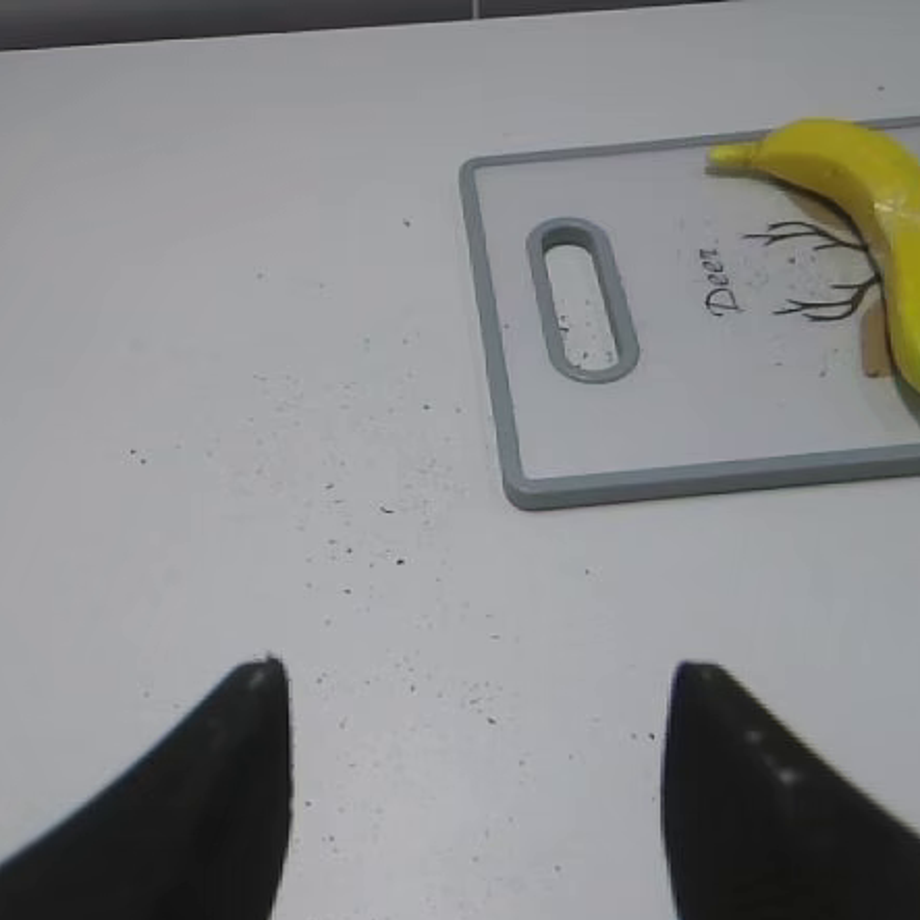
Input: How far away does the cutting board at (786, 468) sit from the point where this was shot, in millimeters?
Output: Maybe 409 mm.
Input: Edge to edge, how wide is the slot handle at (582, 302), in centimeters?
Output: That'd be about 4.1 cm.
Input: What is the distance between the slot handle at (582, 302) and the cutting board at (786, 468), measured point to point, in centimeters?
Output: roughly 12.7 cm
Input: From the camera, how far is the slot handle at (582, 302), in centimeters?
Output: It's roughly 47.8 cm from the lens.
